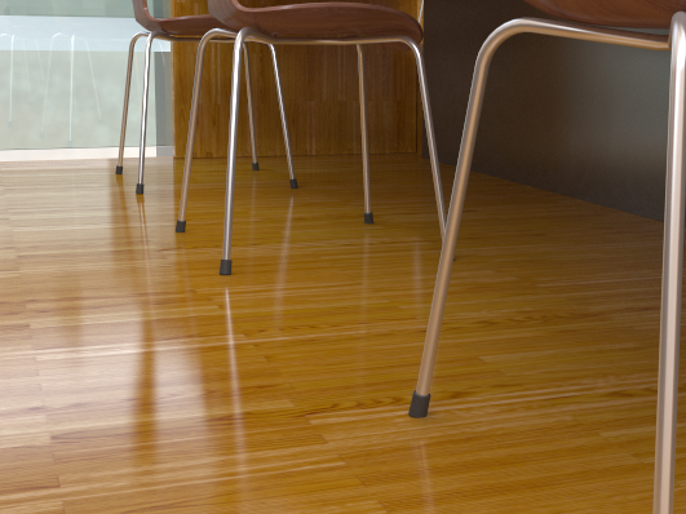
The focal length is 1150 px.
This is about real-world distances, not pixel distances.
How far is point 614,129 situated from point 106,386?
152cm

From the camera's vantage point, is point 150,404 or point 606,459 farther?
point 150,404

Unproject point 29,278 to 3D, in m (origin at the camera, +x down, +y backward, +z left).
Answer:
(0.03, -1.71, 0.45)

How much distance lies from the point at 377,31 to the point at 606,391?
91 cm

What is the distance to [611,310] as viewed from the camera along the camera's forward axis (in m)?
1.49

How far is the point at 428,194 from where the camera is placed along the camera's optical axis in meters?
2.64

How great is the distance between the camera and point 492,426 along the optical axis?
104cm

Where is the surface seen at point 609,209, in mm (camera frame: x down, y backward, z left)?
(-100, -2403, -566)

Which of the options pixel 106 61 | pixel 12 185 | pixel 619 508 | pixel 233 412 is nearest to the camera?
pixel 619 508

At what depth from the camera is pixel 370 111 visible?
357cm

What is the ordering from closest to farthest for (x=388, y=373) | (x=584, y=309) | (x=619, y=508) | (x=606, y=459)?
1. (x=619, y=508)
2. (x=606, y=459)
3. (x=388, y=373)
4. (x=584, y=309)

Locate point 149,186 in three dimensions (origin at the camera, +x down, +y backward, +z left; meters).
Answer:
(-0.17, -2.77, 0.46)

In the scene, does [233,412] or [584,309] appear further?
[584,309]

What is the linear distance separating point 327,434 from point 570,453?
214 mm

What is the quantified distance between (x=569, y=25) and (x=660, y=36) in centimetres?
8

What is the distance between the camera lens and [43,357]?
1.28 metres

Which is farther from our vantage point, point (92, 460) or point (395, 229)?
point (395, 229)

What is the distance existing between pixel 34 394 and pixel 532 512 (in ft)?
1.76

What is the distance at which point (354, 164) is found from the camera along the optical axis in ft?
10.8

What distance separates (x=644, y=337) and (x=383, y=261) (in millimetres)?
571

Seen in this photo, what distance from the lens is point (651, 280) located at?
5.49 feet

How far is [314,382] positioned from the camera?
3.87 feet

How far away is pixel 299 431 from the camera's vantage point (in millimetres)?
1032
